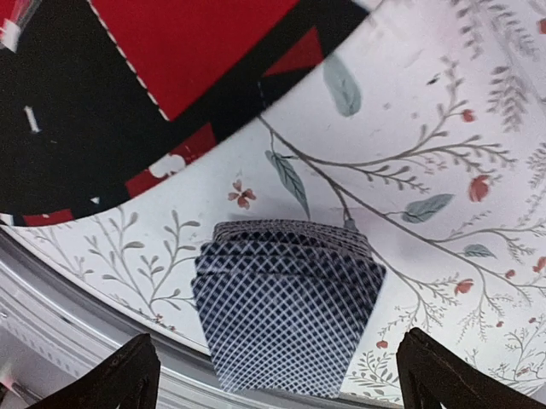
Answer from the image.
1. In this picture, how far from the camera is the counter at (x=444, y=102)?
The estimated depth of the counter at (x=444, y=102) from the camera is 8.9 cm.
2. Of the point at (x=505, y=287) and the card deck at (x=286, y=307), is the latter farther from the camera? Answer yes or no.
no
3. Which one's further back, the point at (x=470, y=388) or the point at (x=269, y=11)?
For the point at (x=470, y=388) versus the point at (x=269, y=11), the deeper object is the point at (x=269, y=11).
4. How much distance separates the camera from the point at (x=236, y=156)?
Along the camera's viewing axis, the point at (x=236, y=156) is 10.4 cm out.
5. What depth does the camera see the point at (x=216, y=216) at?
The photo places the point at (x=216, y=216) at a depth of 11.6 cm.
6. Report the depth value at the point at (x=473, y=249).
In camera coordinates, the point at (x=473, y=249) has a depth of 11.5 cm.
